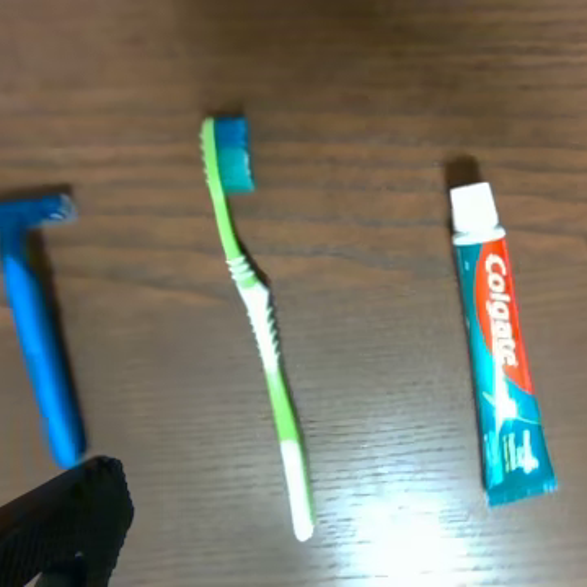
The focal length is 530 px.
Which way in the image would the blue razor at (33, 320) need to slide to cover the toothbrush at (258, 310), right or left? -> right
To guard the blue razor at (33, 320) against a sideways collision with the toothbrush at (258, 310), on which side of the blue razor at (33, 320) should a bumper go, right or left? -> right
